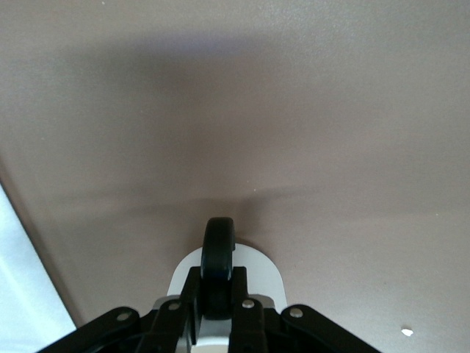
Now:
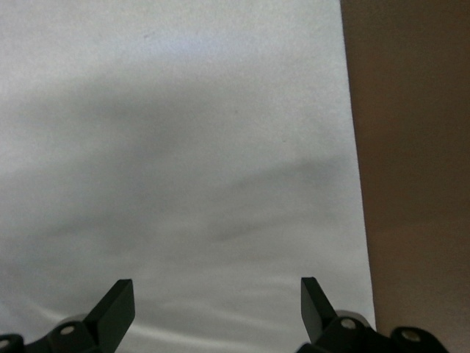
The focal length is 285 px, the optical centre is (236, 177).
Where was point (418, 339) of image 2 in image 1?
on the gripper
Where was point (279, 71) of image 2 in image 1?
out of view
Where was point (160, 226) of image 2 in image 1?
out of view
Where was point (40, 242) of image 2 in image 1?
out of view
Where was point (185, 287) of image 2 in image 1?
out of view
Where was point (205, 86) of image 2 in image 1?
out of view
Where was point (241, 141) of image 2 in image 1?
out of view
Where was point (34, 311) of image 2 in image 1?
out of view
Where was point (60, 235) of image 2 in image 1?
out of view
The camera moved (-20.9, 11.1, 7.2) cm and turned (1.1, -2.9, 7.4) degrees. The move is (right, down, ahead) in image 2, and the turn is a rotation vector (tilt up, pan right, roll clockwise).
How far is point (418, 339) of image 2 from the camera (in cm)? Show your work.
Same point in image 1: it moves with the camera, so can't triangulate
Depth ≈ 9.2 cm
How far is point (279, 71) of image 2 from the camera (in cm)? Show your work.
Same point in image 1: out of view, so can't triangulate
Depth ≈ 15.5 cm
